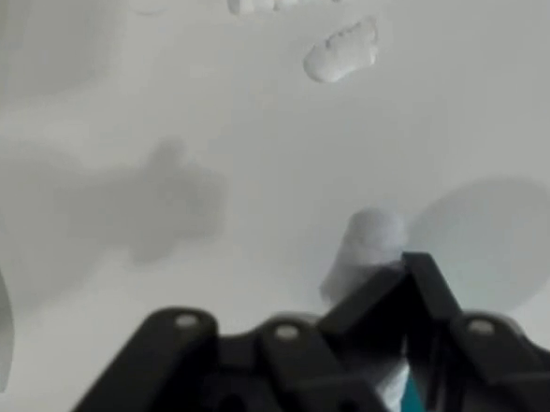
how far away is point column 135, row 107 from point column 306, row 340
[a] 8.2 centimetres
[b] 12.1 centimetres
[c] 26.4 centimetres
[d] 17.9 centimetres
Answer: d
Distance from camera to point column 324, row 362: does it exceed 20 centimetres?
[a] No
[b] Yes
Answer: a
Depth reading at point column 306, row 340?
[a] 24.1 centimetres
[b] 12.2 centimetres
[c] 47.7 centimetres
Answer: b
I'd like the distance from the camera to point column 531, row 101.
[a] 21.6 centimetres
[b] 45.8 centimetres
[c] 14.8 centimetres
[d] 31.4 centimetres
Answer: d
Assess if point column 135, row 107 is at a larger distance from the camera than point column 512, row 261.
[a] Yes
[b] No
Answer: b
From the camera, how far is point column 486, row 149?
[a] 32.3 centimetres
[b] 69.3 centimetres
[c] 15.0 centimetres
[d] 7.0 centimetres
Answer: a
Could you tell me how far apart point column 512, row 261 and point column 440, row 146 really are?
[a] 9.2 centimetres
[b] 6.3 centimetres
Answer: a
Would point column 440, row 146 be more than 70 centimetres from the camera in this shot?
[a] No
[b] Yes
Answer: a
